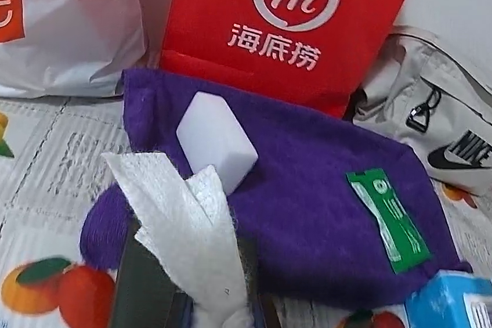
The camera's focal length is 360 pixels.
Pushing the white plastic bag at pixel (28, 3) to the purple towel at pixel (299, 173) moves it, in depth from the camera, farther
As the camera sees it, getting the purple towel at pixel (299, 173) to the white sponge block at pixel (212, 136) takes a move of 8.7 cm left, 2.1 cm up and 7.7 cm back.
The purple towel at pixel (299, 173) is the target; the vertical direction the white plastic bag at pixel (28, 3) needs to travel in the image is down.
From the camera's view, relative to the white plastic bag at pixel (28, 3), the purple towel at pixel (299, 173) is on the right.
